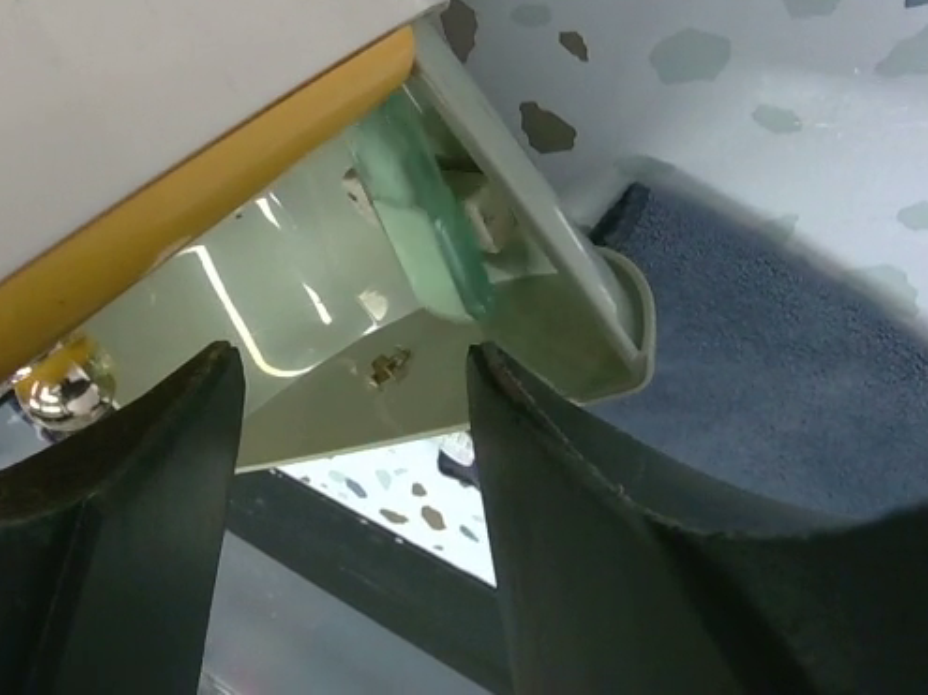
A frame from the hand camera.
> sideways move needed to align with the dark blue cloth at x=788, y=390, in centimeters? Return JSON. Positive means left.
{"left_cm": -12.7}
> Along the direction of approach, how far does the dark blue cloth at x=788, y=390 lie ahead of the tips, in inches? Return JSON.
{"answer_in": 1.0}
